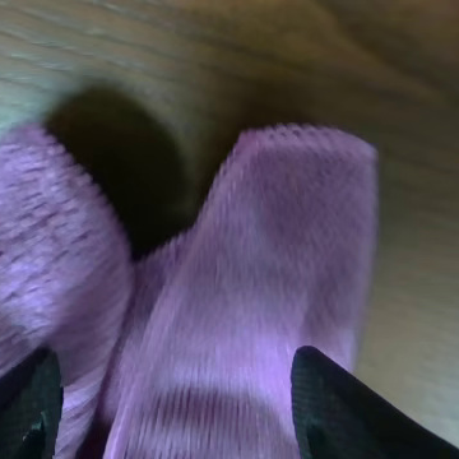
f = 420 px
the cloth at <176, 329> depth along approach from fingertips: 0.02 m.
